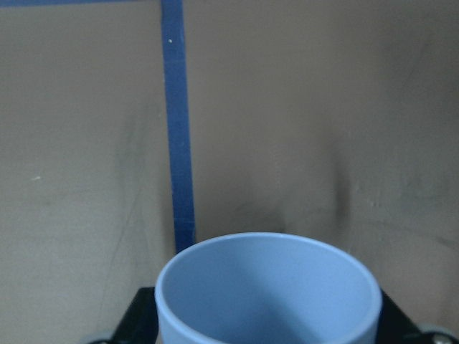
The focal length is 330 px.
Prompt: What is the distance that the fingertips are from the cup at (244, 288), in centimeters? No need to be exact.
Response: I'd put it at 2 cm.

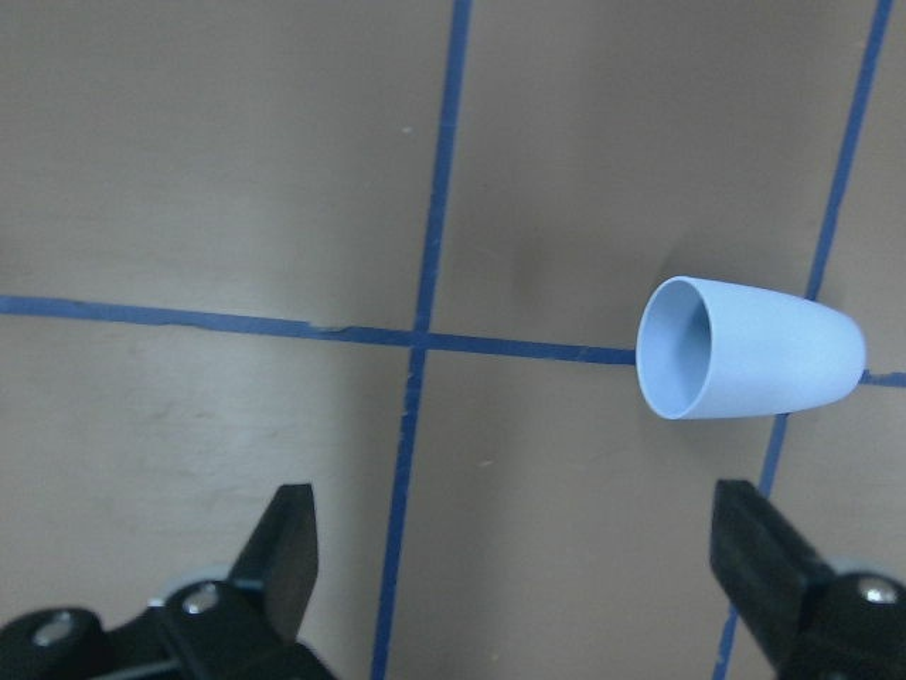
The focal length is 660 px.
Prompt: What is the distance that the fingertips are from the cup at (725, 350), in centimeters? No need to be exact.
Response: I'd put it at 21 cm.

